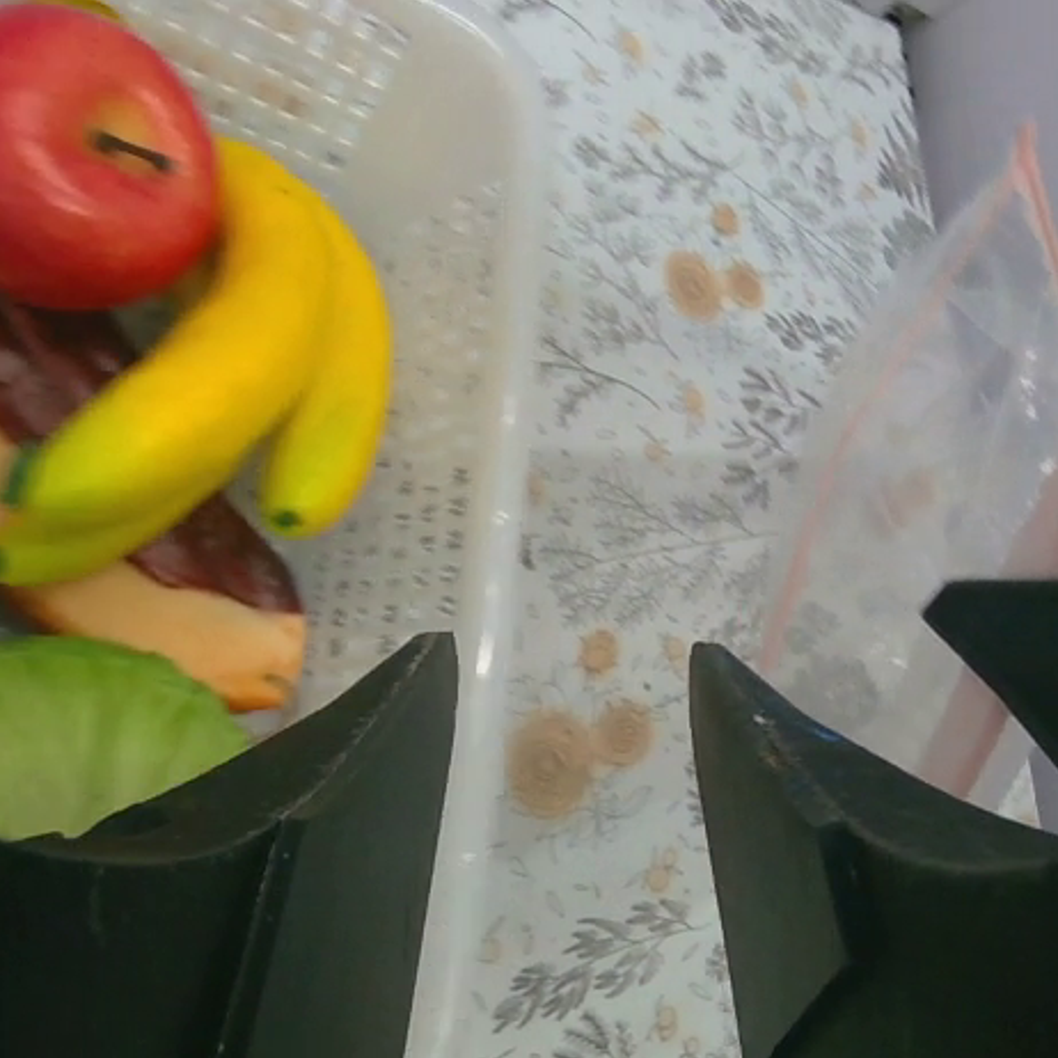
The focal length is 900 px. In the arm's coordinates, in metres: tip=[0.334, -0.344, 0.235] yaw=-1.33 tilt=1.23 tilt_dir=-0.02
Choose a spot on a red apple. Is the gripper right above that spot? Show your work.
Red apple: pixel (53, 166)
Going straight down, the gripper lands at: (239, 725)
Offset right in the picture ≈ -0.082 m
Offset up in the picture ≈ 0.127 m
Picture right, in the arm's axes = (cos(yaw), sin(yaw)) = (cos(-1.33), sin(-1.33)) = (0.238, -0.971)
Picture up, in the arm's axes = (-sin(yaw), cos(yaw)) = (0.971, 0.238)
Move = offset right × picture right + offset up × picture up = -0.082 × (0.238, -0.971) + 0.127 × (0.971, 0.238) = (0.104, 0.110) m
Goal = tip + move = (0.334, -0.344) + (0.104, 0.110) = (0.438, -0.234) m
Distance to move = √(0.104² + 0.110²) = 0.151 m
Lined up (within 0.02 m)? 0.151 ≥ 0.02, so no
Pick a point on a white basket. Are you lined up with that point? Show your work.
White basket: pixel (399, 99)
Going straight down, the gripper lands at: (239, 725)
Offset right in the picture ≈ 0.015 m
Offset up in the picture ≈ 0.212 m
Picture right, in the arm's axes = (cos(yaw), sin(yaw)) = (cos(-1.33), sin(-1.33)) = (0.238, -0.971)
Picture up, in the arm's axes = (-sin(yaw), cos(yaw)) = (0.971, 0.238)
Move = offset right × picture right + offset up × picture up = 0.015 × (0.238, -0.971) + 0.212 × (0.971, 0.238) = (0.209, 0.036) m
Goal = tip + move = (0.334, -0.344) + (0.209, 0.036) = (0.543, -0.308) m
Distance to move = √(0.209² + 0.036²) = 0.212 m
Lined up (within 0.02 m)? 0.212 ≥ 0.02, so no
